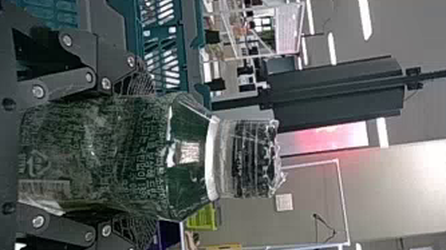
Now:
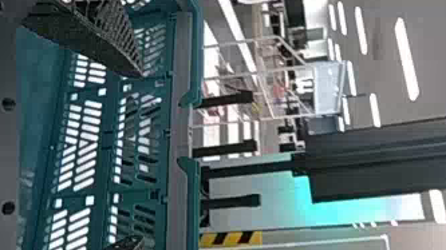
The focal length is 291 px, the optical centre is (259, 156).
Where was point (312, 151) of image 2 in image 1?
[276, 87]
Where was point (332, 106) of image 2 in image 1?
[292, 45]
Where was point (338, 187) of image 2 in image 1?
[298, 118]
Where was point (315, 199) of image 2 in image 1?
[279, 129]
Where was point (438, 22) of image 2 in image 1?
out of view
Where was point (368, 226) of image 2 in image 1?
[323, 153]
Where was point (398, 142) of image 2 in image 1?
[347, 78]
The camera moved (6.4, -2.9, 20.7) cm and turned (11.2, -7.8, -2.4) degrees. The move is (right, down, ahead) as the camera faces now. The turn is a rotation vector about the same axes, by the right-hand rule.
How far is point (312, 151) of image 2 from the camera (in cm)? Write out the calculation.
In image 1: (276, 87)
Lens distortion: small
Without the rotation = (276, 87) rotated by (-11.2, 7.8, 2.4) degrees = (317, 146)
Parallax in x = 317 - 312 = 5 px, too small to triangulate
Depth ≈ 129.3 cm
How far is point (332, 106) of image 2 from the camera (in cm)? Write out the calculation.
In image 1: (292, 45)
Lens distortion: small
Without the rotation = (292, 45) rotated by (-11.2, 7.8, 2.4) degrees = (334, 107)
Parallax in x = 334 - 332 = 2 px, too small to triangulate
Depth ≈ 222.9 cm
